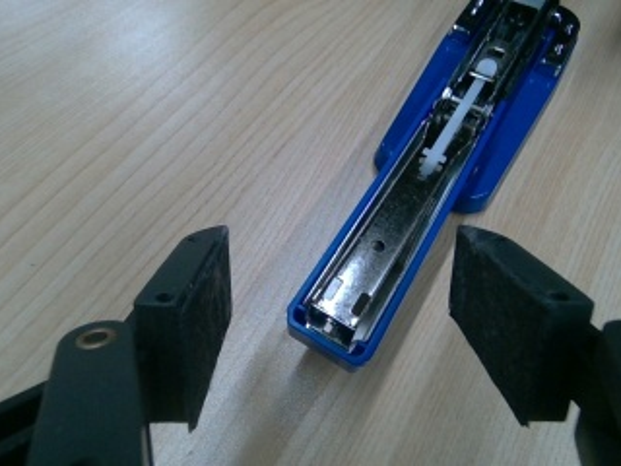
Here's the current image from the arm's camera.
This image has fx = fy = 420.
<question>Camera distance of the spot at pixel x=0, y=375? Give it in m.</question>
<answer>0.137 meters</answer>
<question>Looking at this photo, what's the depth of the spot at pixel x=439, y=433? Give it in m.</question>
<answer>0.132 meters</answer>
<question>Range to the spot at pixel x=542, y=243? Give it in m.</question>
<answer>0.165 meters</answer>
<question>Work out which of the spot at pixel x=107, y=150 and the spot at pixel x=247, y=389 is closer to the camera.</question>
<answer>the spot at pixel x=247, y=389</answer>
